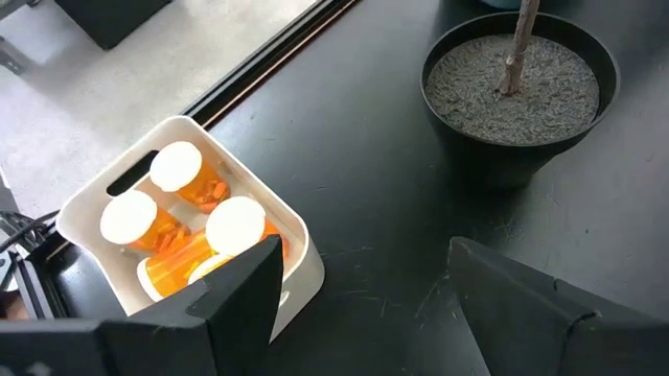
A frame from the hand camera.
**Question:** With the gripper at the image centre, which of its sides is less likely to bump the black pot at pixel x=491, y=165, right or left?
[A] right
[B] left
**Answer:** B

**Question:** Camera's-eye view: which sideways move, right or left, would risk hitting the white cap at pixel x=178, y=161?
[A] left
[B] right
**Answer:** A

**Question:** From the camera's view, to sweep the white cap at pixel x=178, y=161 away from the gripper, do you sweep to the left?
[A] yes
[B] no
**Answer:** A

